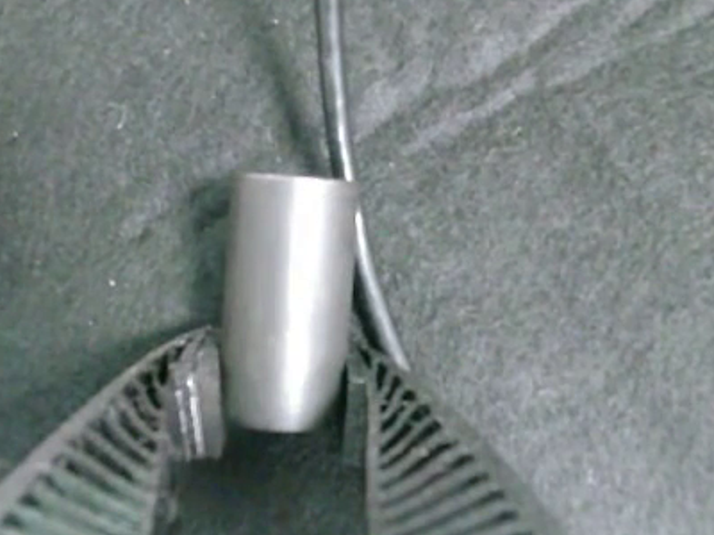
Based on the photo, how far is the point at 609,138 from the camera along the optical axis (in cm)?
12.4

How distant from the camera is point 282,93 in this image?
12.9 cm

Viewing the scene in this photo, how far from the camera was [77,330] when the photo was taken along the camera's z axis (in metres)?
0.13

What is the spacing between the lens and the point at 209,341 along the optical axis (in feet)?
0.38

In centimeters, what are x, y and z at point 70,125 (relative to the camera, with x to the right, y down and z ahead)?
(-4.8, -2.4, 13.1)

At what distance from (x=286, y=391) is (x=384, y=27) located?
60 mm

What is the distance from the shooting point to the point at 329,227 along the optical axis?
110mm

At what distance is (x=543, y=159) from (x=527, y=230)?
1.1 cm

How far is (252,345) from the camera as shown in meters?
0.11

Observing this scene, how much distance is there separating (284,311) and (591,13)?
6.6 centimetres

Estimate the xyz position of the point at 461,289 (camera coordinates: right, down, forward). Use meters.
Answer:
(0.016, 0.003, 0.123)

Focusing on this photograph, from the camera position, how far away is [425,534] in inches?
3.45

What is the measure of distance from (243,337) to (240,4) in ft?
0.19

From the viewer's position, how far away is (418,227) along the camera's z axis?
12.5cm
